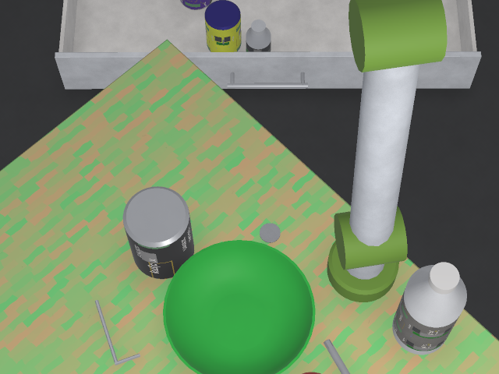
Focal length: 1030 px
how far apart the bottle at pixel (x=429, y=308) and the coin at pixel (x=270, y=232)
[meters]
0.25 m

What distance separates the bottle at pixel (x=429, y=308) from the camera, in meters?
1.07 m

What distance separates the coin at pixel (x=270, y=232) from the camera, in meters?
1.25 m

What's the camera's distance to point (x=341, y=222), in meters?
1.12 m

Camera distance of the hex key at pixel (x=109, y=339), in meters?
1.20 m

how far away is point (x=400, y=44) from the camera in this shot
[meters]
0.84 m

